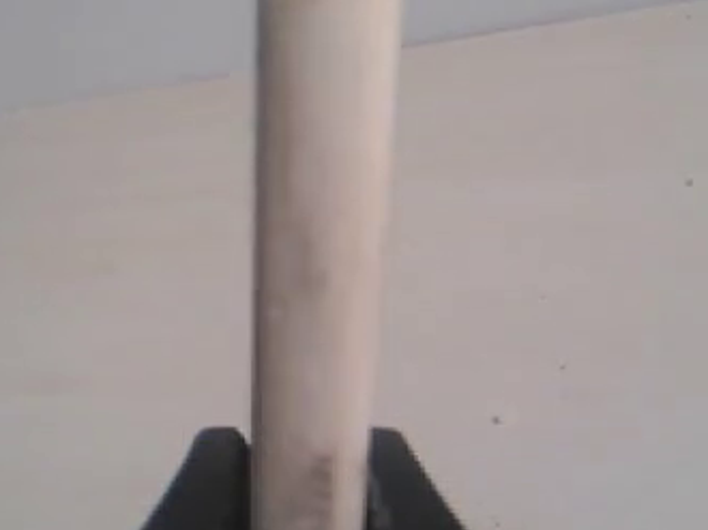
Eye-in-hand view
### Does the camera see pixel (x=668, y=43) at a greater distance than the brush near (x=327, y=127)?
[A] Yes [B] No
A

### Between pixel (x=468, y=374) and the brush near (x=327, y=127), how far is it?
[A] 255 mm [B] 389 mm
A

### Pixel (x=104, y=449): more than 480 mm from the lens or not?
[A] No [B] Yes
A

